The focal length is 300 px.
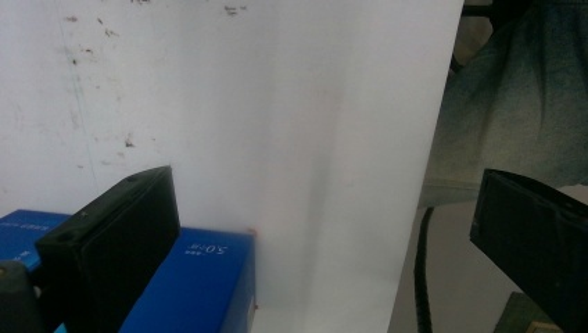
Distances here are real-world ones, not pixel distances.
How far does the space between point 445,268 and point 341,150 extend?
1076 millimetres

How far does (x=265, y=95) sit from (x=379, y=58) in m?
0.09

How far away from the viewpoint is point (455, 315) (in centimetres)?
118.4

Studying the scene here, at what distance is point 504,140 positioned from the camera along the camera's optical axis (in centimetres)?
35.6

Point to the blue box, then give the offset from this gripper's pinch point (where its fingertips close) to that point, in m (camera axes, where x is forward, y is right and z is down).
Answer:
(201, 278), offset (0.116, -0.080, 0.078)

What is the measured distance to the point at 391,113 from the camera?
233mm

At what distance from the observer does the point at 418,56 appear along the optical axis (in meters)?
0.22

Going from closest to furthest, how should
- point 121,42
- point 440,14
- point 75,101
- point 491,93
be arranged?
point 440,14 < point 121,42 < point 75,101 < point 491,93

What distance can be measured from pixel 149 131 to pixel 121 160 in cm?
4.2

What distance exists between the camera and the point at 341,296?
303 mm

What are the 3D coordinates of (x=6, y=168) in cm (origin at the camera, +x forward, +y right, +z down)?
(28.5, -27.4, 0.2)

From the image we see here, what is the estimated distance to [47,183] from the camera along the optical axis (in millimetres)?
287

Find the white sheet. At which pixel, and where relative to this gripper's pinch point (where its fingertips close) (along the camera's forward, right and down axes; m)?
(278, 139), offset (0.136, -0.023, -0.030)

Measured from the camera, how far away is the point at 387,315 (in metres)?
0.31

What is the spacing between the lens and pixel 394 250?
27.8 centimetres

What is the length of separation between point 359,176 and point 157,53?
19.0cm

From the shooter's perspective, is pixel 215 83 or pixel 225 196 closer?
pixel 215 83

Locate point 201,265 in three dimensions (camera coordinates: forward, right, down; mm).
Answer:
(241, -74, 79)

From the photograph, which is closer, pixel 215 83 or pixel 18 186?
pixel 215 83
